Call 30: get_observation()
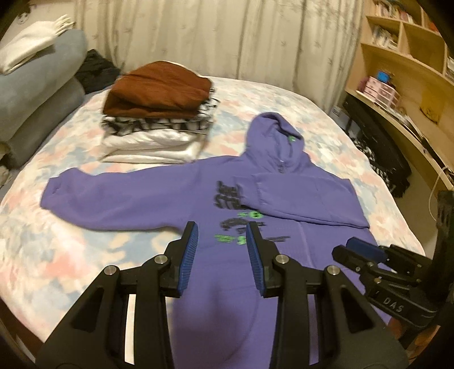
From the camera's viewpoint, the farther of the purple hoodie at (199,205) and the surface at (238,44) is the surface at (238,44).
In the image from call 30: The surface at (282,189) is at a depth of 16.5 inches.
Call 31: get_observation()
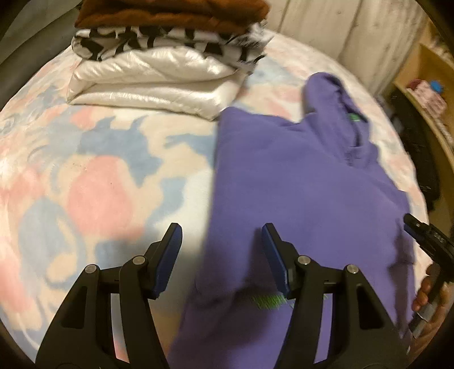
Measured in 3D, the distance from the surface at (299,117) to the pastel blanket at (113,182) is 12.7 inches.
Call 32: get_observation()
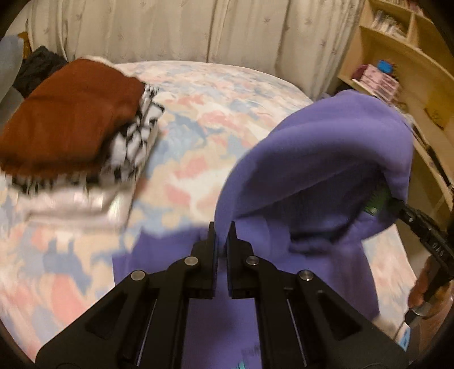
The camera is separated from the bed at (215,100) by 23.7 inches.
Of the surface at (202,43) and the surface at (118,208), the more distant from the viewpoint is the surface at (202,43).
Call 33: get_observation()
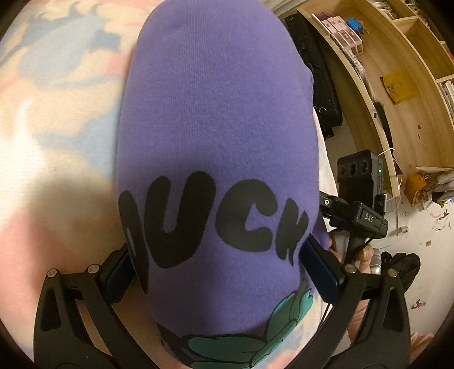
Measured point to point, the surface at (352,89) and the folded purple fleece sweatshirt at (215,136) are 40.3 inches apart.
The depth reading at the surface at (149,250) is 2.7 inches.
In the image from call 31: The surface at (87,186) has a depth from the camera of 5.9 inches.
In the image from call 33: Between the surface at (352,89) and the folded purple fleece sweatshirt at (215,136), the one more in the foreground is the folded purple fleece sweatshirt at (215,136).
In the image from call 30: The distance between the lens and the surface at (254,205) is 14.4 inches.
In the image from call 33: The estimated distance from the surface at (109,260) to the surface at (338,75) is 45.8 inches.
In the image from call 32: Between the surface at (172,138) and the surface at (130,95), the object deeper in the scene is the surface at (172,138).
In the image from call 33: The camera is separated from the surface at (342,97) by 30.7 inches.
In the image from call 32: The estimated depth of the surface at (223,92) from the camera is 25.9 inches.
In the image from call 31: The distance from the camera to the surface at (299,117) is 11.9 inches.
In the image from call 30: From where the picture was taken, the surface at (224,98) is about 34.1 inches away.
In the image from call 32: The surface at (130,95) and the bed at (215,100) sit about 16.5 inches from each other.
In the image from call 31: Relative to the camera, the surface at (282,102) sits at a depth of 12.3 inches.
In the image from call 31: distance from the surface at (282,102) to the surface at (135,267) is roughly 13.7 inches
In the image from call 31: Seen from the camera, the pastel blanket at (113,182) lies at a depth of 6.4 inches.
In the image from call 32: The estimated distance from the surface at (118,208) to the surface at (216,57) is 48.2 inches.
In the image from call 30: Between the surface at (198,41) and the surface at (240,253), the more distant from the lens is the surface at (198,41).
